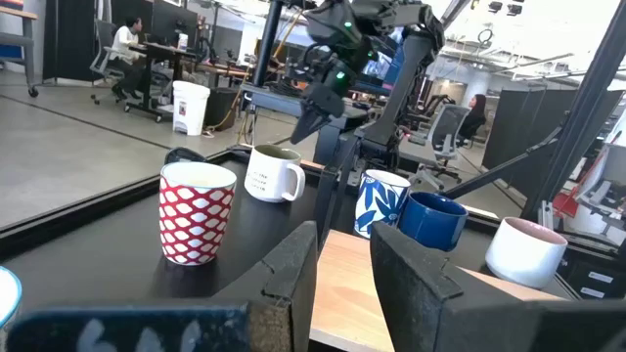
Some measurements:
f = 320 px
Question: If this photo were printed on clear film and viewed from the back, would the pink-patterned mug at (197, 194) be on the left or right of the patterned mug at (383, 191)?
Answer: right

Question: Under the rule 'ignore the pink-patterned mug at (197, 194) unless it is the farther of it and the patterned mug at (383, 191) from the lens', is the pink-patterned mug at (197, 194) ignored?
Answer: yes

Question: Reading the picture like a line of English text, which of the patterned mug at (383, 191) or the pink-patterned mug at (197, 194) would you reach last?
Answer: the patterned mug

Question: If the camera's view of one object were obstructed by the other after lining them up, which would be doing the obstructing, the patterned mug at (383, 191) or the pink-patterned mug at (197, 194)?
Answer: the pink-patterned mug

